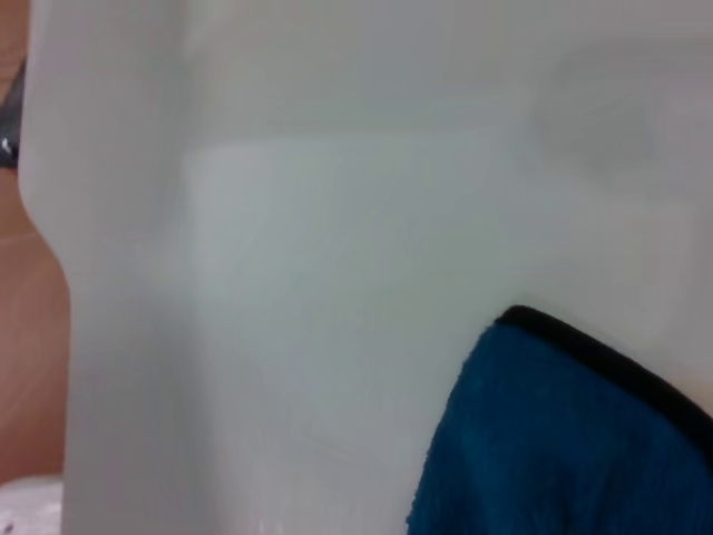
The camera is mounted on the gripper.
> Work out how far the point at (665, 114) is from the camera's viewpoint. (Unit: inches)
10.4 inches
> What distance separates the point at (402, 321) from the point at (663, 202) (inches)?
4.4 inches
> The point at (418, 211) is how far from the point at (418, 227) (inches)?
0.3 inches
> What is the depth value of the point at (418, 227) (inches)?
11.3 inches
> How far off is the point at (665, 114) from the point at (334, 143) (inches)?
5.4 inches
